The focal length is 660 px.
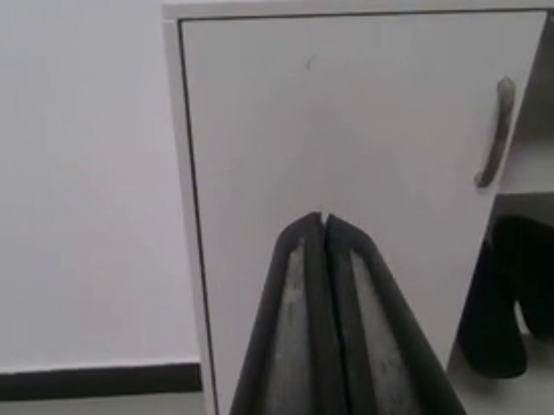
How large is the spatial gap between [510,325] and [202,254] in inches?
14.77

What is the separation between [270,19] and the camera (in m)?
0.390

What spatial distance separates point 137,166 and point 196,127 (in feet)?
1.159

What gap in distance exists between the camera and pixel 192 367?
98.7 centimetres

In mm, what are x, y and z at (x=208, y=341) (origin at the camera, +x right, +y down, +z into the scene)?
(-59, 115, 557)

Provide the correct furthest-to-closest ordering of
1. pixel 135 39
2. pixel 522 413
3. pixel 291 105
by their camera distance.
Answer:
pixel 522 413 → pixel 135 39 → pixel 291 105

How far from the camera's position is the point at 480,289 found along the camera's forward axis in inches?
28.61

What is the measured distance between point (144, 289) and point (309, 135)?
0.512 meters

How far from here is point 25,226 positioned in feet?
2.625

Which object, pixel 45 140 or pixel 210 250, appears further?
pixel 45 140

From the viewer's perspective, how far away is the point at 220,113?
42.2cm

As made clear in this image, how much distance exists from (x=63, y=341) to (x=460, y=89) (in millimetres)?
712

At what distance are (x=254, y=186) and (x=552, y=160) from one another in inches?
11.74

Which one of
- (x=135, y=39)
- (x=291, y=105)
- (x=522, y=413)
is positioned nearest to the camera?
(x=291, y=105)

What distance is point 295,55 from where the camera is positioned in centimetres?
40.5

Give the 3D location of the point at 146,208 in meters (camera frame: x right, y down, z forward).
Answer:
(-0.159, 0.002, 0.802)

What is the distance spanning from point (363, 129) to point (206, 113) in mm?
105

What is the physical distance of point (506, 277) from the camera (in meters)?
0.746

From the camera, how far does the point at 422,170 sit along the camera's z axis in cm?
47.5

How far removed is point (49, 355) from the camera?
0.953m

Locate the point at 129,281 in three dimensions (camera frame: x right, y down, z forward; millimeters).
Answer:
(-197, 99, 876)

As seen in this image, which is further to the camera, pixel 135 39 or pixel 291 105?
pixel 135 39

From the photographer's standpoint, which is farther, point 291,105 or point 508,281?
point 508,281
